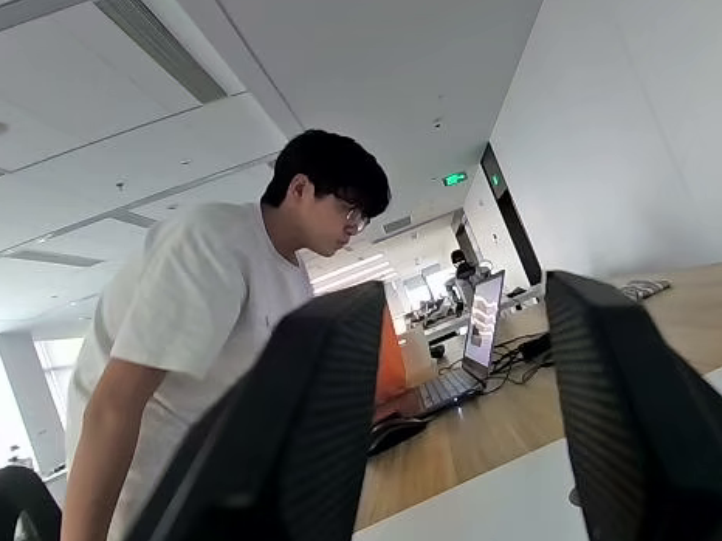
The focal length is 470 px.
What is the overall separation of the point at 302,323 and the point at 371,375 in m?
0.021

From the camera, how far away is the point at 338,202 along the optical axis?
0.930 m

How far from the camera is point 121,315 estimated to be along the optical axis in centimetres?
85.7

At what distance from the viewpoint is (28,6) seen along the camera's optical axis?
58.15 inches

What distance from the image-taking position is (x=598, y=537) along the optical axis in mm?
69

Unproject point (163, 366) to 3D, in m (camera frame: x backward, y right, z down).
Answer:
(-0.799, -0.309, 0.153)

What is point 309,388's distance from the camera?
6.5 cm

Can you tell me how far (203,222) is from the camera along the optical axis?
0.871 meters

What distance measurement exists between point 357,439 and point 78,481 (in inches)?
32.90

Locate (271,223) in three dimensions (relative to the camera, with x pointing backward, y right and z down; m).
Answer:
(-0.951, -0.170, -0.091)

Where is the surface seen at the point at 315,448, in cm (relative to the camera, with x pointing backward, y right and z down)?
(-6.6, -0.6, 2.5)

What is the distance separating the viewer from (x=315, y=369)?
0.067 metres

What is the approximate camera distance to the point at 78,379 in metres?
0.880

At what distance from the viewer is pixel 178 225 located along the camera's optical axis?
0.870m
